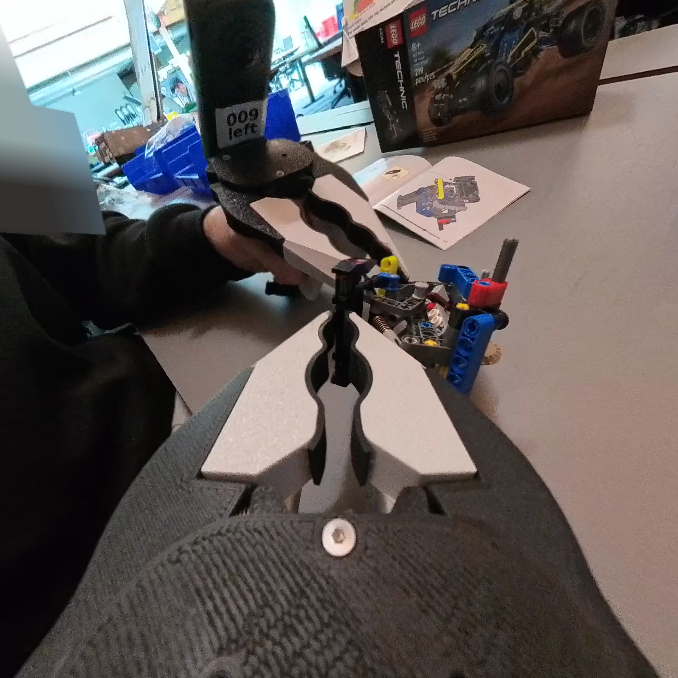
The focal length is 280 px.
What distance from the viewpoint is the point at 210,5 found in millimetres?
136

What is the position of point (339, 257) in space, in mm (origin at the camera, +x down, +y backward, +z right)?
(-47, -163, 0)

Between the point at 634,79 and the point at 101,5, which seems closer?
the point at 634,79

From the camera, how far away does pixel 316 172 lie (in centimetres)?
20.7

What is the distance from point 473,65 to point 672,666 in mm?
475

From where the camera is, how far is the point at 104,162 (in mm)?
1495

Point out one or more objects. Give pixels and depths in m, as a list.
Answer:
- thin black upright panel (343, 330): 0.125 m
- open instruction booklet (451, 198): 0.285 m
- printed cardboard box (495, 73): 0.318 m

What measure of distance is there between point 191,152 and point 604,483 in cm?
75.8

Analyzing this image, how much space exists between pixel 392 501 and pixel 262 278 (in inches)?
12.02

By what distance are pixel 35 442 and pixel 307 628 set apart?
272 mm

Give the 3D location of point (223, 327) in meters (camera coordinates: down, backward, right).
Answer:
(-0.012, -0.299, -0.121)

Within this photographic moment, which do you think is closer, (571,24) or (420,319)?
(420,319)

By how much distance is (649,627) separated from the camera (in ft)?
0.307

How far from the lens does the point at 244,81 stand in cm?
17.3

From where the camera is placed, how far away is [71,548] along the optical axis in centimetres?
19.9

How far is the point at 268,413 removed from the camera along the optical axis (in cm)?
7.8

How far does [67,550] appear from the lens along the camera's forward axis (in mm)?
197

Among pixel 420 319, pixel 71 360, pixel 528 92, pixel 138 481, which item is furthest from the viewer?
pixel 528 92
